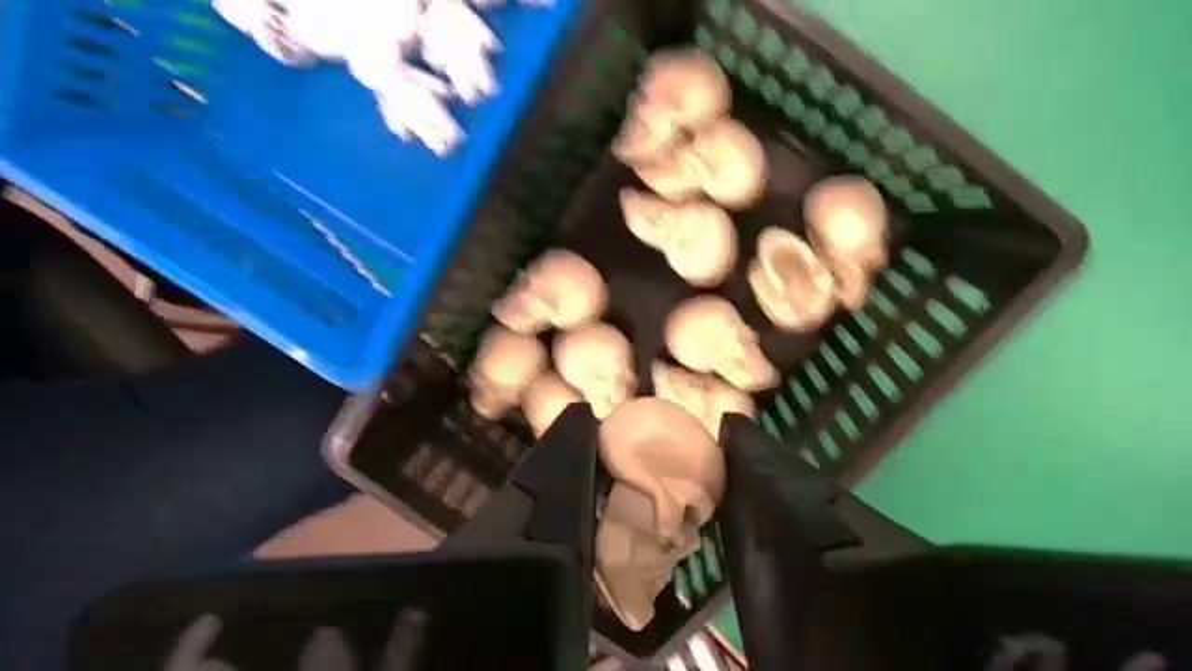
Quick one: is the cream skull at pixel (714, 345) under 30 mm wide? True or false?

true

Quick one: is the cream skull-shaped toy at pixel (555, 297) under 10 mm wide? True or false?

false

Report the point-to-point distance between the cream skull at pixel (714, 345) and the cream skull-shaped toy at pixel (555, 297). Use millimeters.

47

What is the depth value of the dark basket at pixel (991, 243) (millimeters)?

134

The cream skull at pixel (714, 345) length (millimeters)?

32

